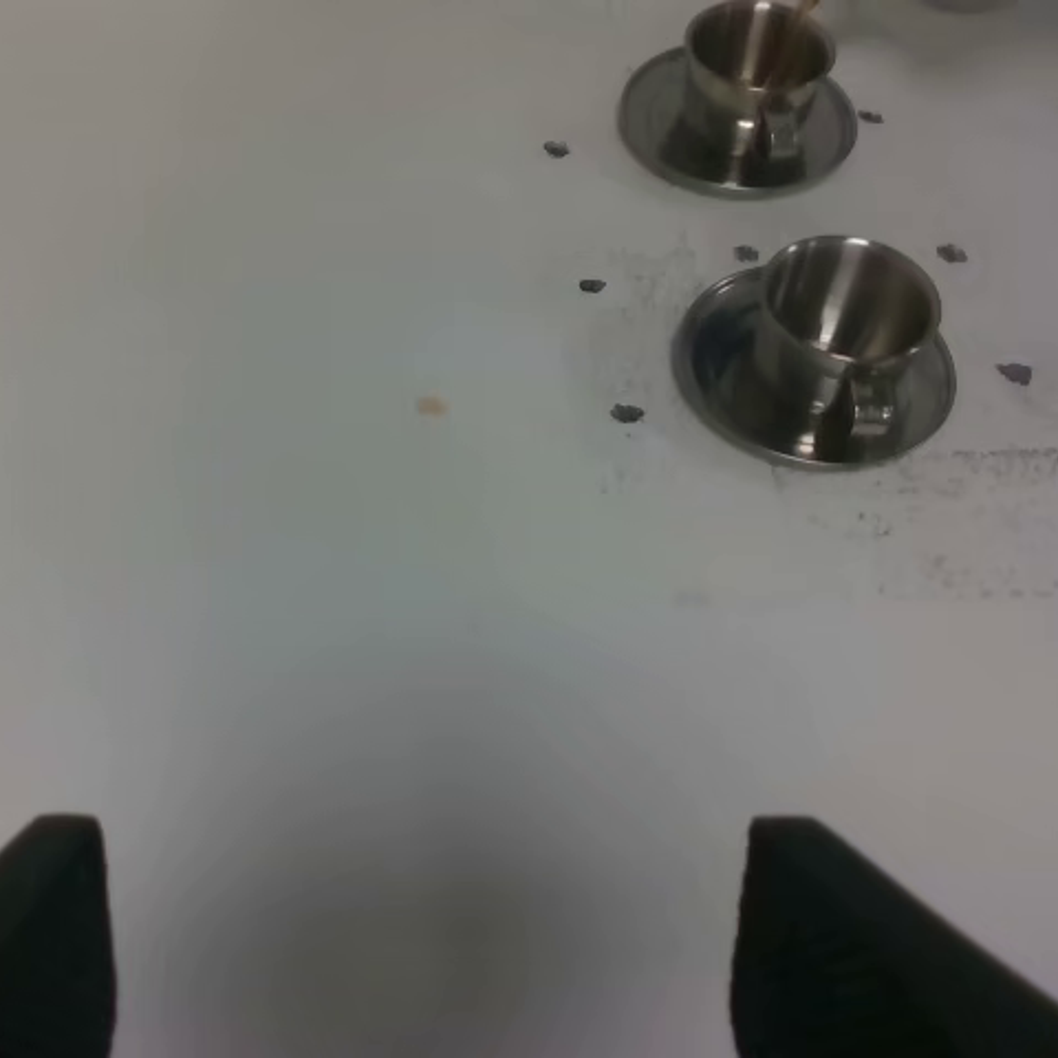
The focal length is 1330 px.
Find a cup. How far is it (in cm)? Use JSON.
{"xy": [851, 309], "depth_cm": 46.1}
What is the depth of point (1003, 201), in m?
0.53
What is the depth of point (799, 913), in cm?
10.7
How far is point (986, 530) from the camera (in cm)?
44.1
